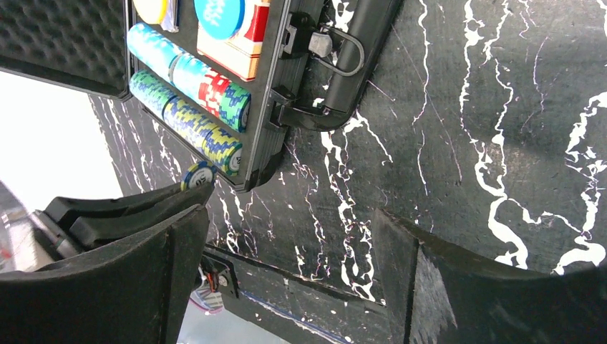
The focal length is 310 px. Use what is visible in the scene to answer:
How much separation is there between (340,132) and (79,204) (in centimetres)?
21.2

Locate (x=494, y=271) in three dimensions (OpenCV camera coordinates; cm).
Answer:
(4.2, 2.1, 6.7)

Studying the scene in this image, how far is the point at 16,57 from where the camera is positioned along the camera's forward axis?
15.20 inches

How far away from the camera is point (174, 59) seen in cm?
29.5

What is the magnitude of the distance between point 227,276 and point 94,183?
0.41 m

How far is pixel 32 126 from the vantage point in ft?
1.94

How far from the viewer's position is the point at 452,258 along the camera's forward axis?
81mm

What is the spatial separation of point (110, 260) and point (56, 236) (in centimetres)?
16.1

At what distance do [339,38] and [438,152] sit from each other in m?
0.11

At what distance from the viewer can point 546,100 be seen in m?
0.19

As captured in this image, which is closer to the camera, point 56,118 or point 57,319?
point 57,319

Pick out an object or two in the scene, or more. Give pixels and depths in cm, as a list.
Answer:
- deck [239,54]: 24.6 cm
- handle [351,79]: 23.8 cm

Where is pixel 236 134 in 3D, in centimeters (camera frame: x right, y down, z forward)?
(-6.4, -3.9, 29.6)

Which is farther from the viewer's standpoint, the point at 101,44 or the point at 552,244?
the point at 101,44

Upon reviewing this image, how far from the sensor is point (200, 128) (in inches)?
12.16

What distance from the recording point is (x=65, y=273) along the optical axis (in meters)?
0.07

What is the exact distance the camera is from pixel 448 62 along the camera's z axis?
0.694 feet

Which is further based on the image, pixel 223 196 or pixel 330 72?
pixel 223 196
